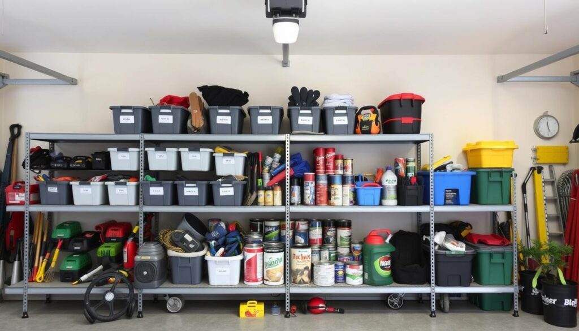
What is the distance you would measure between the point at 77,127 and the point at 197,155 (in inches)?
68.9

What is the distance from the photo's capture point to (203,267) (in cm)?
373

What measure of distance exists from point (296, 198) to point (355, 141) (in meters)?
0.99

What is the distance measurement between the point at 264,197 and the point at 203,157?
0.76m

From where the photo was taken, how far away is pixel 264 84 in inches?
165

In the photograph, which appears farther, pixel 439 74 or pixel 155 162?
pixel 439 74

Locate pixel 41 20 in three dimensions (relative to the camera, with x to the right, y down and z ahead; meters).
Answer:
(-2.42, -1.41, 3.36)

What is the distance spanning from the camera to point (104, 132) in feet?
13.8

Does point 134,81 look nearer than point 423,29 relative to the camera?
No

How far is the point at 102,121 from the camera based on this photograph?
4.19 metres

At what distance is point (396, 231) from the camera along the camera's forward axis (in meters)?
4.12

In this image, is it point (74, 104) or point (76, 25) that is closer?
point (76, 25)

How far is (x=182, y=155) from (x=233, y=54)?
58.2 inches

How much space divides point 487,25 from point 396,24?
0.92 meters

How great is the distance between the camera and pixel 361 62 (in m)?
4.25

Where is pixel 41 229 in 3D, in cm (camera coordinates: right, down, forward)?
(-282, 73, 392)

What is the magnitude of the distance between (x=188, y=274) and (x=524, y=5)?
4.02 m

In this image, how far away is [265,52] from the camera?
419cm

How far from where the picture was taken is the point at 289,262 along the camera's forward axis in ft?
11.6

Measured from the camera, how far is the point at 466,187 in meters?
3.60

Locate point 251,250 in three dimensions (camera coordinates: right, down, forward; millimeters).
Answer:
(-381, 865, 3490)
